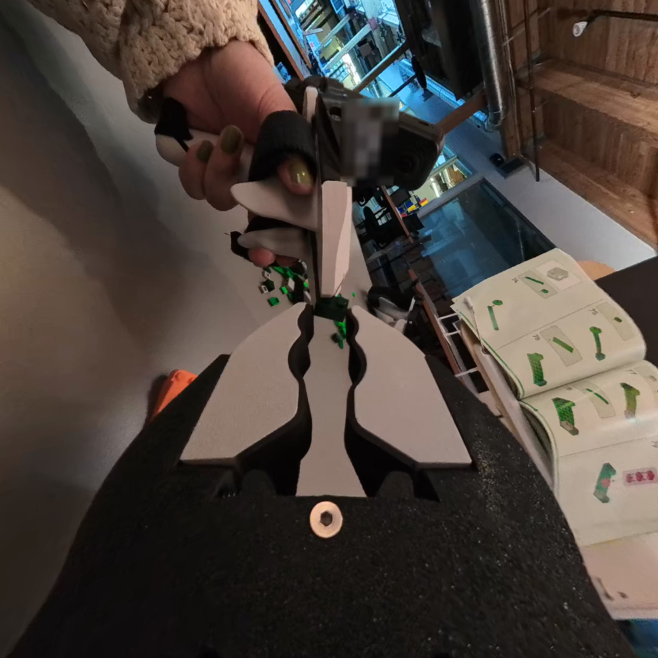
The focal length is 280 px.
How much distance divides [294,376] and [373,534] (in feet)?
0.154

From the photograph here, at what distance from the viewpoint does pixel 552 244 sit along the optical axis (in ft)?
12.900

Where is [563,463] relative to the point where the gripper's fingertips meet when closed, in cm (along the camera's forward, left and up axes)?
(18.8, -28.2, -17.1)

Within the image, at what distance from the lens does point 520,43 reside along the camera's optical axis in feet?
12.413

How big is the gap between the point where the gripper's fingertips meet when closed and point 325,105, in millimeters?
108

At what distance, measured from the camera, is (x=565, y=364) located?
1.201 ft

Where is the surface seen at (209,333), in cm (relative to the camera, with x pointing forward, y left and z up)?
(20.5, 8.9, -0.3)

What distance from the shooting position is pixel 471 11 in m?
3.394

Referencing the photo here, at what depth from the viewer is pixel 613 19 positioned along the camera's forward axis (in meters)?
2.797

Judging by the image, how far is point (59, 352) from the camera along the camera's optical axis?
0.126 metres

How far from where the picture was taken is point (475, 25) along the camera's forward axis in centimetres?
348.8

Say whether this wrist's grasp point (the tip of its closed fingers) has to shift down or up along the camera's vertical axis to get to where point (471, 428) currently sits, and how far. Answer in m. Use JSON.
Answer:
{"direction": "down", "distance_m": 0.035}

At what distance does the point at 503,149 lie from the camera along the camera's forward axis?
16.120ft

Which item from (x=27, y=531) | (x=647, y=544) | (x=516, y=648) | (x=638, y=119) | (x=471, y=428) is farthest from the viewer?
(x=638, y=119)

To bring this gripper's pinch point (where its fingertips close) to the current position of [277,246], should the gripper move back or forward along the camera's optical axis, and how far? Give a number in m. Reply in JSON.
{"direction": "forward", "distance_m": 0.025}

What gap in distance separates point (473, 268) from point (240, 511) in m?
5.374

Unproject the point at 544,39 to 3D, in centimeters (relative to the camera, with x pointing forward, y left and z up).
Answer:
(369.7, -288.9, 388.1)

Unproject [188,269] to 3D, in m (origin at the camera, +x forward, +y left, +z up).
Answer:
(0.215, 0.109, 0.046)

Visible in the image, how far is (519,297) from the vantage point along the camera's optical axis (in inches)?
16.42

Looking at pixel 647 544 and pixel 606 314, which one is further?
pixel 647 544

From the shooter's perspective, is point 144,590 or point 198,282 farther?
point 198,282

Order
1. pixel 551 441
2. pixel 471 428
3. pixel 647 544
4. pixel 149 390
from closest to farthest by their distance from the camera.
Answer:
pixel 471 428 → pixel 149 390 → pixel 551 441 → pixel 647 544

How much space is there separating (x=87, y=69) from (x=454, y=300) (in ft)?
1.626

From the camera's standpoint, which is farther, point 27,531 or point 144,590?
point 27,531

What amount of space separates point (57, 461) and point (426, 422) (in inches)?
5.59

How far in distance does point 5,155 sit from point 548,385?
53.8cm

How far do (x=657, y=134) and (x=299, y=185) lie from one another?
4.258 m
